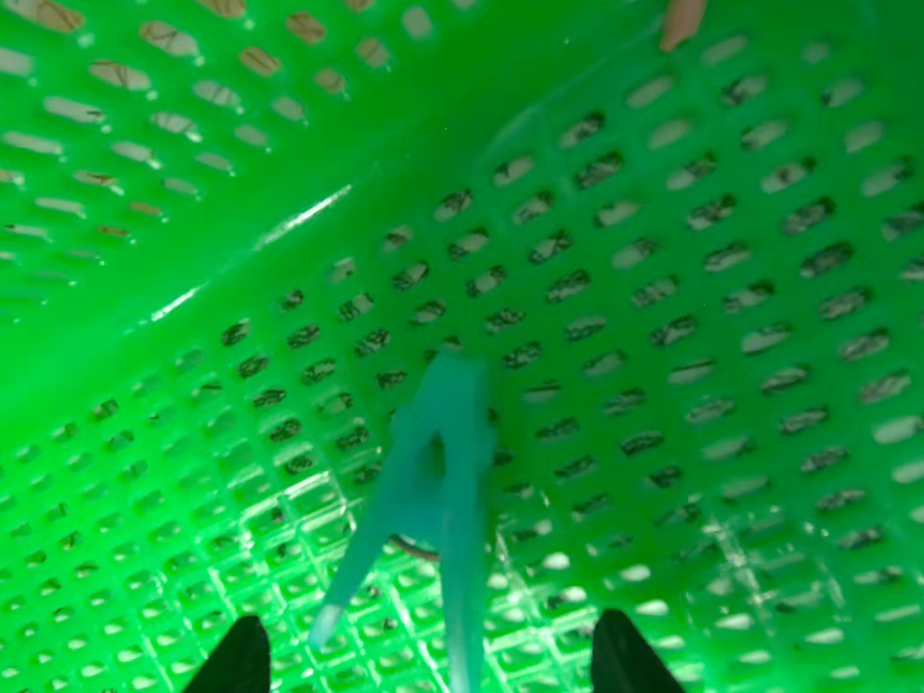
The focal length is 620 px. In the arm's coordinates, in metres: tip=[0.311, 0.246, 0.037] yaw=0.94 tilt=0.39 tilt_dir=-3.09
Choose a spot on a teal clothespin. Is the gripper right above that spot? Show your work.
Teal clothespin: pixel (428, 506)
Going straight down, the gripper lands at: (447, 588)
Offset right in the image ≈ -0.005 m
Offset up in the image ≈ 0.011 m
Image right, in the arm's axes = (cos(yaw), sin(yaw)) = (cos(0.94), sin(0.94)) = (0.590, 0.808)
Image up, in the arm's axes = (-sin(yaw), cos(yaw)) = (-0.808, 0.590)
Move = offset right * image right + offset up * image up = -0.005 * (0.590, 0.808) + 0.011 * (-0.808, 0.590) = (-0.012, 0.002) m
New position = tip + move = (0.311, 0.246) + (-0.012, 0.002) = (0.299, 0.248) m
Length of the move = sqrt((-0.012)^2 + 0.002^2) = 0.012 m
Lined up (within 0.02 m)? 0.012 < 0.02, so yes
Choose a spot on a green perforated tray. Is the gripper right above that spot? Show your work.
Green perforated tray: pixel (94, 92)
Going straight down, the gripper lands at: (447, 588)
Offset right in the image ≈ -0.042 m
Offset up in the image ≈ 0.077 m
Image right, in the arm's axes = (cos(yaw), sin(yaw)) = (cos(0.94), sin(0.94)) = (0.590, 0.808)
Image up, in the arm's axes = (-sin(yaw), cos(yaw)) = (-0.808, 0.590)
Move = offset right * image right + offset up * image up = -0.042 * (0.590, 0.808) + 0.077 * (-0.808, 0.590) = (-0.087, 0.011) m
New position = tip + move = (0.311, 0.246) + (-0.087, 0.011) = (0.224, 0.257) m
Length of the move = sqrt((-0.087)^2 + 0.011^2) = 0.088 m
Lined up (within 0.02 m)? 0.088 >= 0.02, so no
